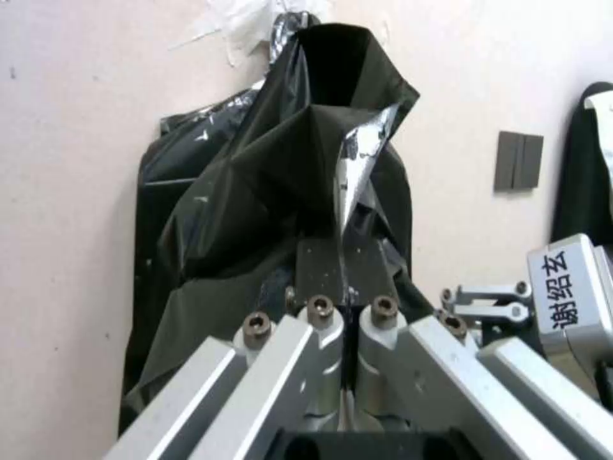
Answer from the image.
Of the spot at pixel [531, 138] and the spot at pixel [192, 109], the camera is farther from the spot at pixel [531, 138].
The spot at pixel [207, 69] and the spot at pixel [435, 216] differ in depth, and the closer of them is the spot at pixel [207, 69].
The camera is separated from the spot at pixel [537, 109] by 25 inches.
